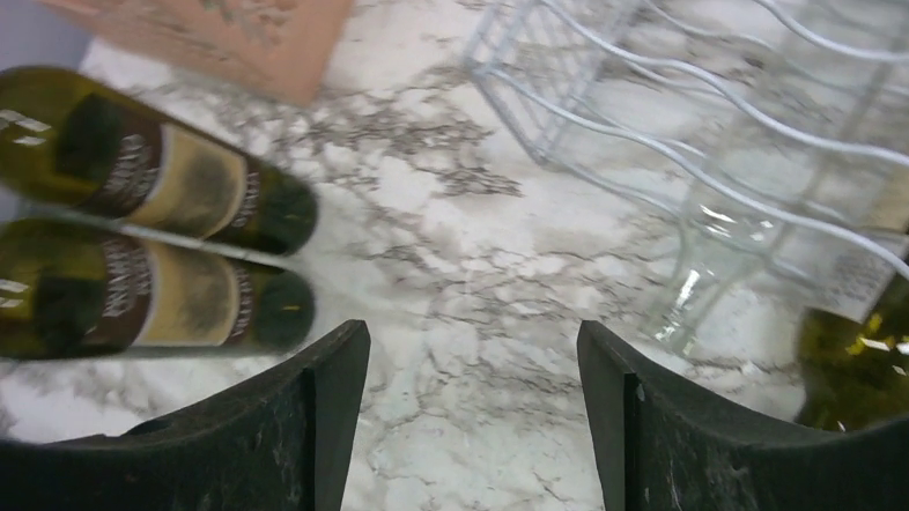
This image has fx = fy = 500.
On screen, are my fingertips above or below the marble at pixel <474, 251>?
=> Below.
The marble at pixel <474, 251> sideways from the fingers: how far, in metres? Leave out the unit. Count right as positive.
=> -0.008
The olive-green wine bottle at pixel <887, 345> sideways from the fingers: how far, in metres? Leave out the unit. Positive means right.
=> 0.184
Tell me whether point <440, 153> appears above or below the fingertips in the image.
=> Above.
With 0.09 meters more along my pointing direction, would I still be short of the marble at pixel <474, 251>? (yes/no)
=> Yes.
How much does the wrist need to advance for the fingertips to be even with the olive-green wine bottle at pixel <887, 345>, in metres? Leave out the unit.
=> 0.036
